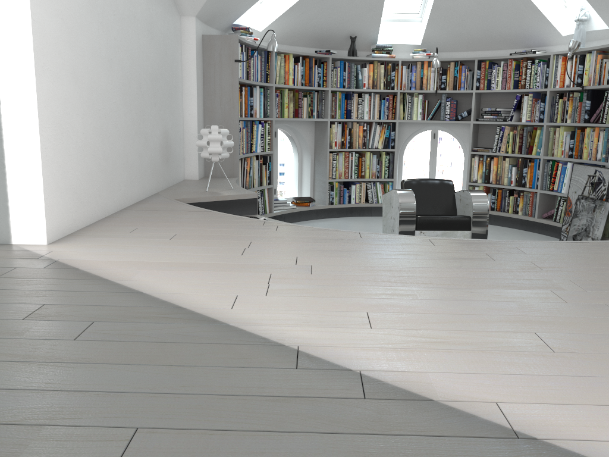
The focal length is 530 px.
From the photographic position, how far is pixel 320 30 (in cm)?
645

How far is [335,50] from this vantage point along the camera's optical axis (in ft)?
22.6

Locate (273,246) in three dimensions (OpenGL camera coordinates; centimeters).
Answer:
(-14, -16, -249)

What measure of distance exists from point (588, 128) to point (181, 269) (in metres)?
5.03

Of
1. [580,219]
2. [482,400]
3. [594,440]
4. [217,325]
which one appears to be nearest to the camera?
[594,440]

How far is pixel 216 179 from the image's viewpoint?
506 cm

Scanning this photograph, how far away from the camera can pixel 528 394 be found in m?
1.18

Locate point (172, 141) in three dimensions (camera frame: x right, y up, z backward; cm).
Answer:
(-114, 62, -455)

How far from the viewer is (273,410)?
1.10 m

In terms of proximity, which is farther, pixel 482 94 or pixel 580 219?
pixel 482 94

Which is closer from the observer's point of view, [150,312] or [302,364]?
[302,364]

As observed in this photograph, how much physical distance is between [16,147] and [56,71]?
0.42 m

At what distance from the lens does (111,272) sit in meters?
2.03

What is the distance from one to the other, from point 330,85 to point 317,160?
3.20 feet

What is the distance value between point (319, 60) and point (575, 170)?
3.19m

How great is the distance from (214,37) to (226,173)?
130cm

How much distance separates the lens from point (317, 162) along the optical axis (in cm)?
696

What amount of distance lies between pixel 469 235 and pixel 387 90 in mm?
2738

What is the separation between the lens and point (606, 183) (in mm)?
5164

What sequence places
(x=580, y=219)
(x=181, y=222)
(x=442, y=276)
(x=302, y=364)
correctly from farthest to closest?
(x=580, y=219), (x=181, y=222), (x=442, y=276), (x=302, y=364)

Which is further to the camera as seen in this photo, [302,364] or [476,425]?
[302,364]

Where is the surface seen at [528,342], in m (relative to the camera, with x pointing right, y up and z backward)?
(0.62, -0.36, -1.46)

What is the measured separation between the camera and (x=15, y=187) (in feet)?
7.85
